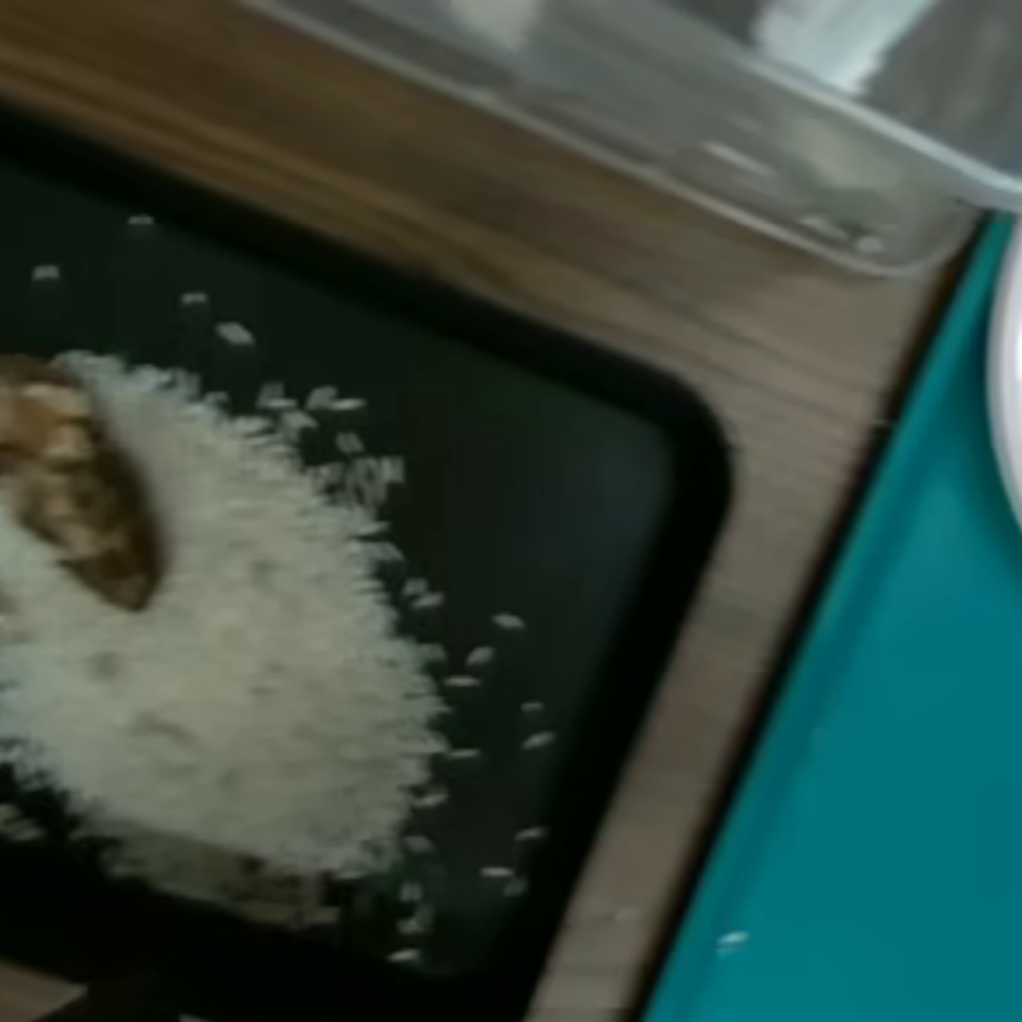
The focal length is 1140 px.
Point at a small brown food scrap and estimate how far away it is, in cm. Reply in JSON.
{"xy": [33, 442], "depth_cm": 26.4}
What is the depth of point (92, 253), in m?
0.275
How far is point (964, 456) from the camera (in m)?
0.309
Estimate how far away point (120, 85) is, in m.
0.272
